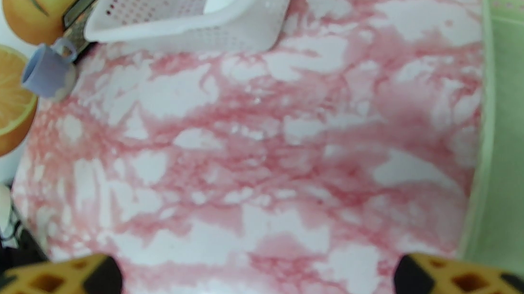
How far should I advance the hand so its fingertips are level with the white basket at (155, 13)?
Answer:
39 cm
How much lateral travel brings the tool tip in line with the white basket?
Answer:
15 cm to the left
in the cam frame, jaws up or down toward the white basket
Answer:
Up
